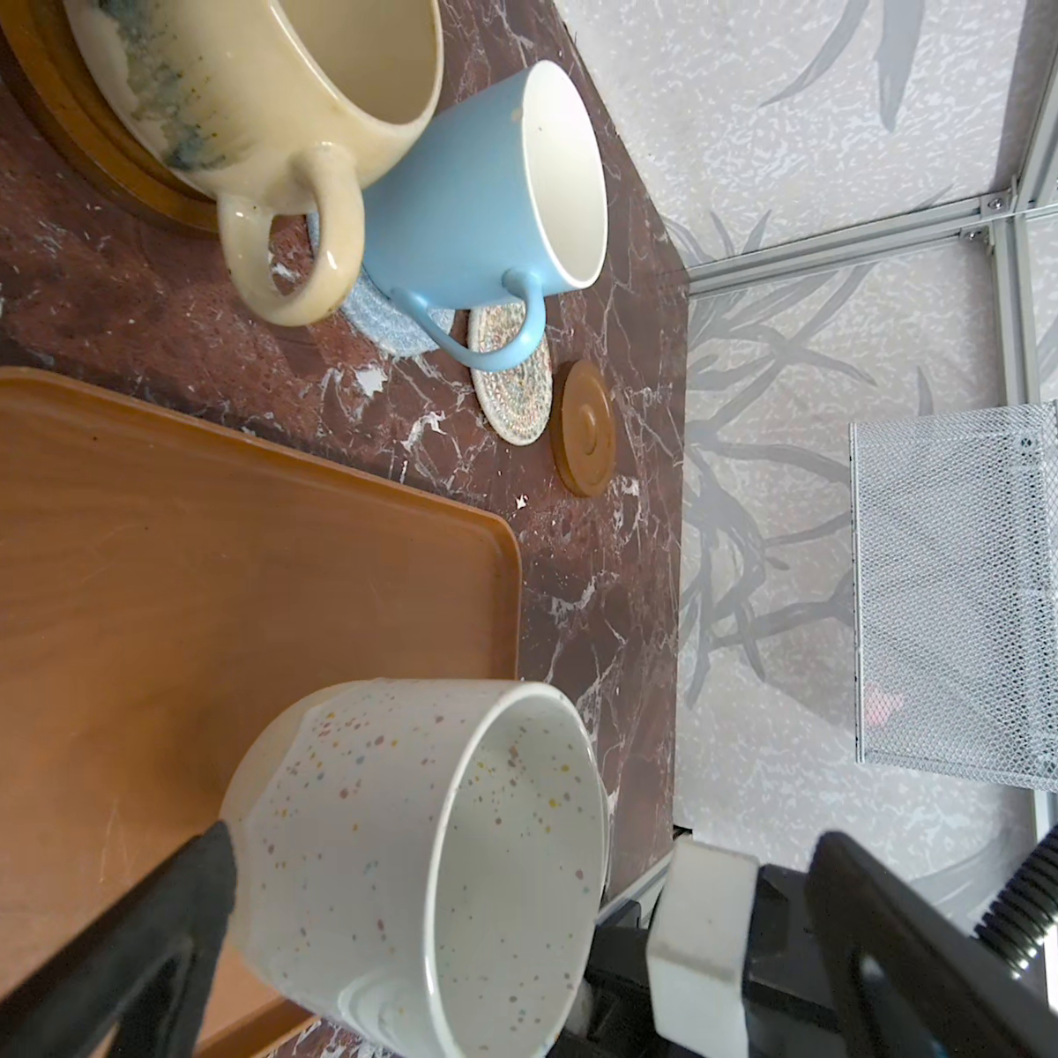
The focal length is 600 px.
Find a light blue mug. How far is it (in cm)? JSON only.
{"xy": [488, 211], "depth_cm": 23.9}
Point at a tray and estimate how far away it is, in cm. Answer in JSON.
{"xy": [118, 575], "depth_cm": 20.0}
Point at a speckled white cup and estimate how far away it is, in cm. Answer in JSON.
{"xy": [412, 809], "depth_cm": 14.2}
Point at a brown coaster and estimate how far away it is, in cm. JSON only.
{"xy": [583, 420], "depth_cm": 51.0}
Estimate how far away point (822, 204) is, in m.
0.753
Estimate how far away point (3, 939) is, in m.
0.172
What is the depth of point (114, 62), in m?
0.163
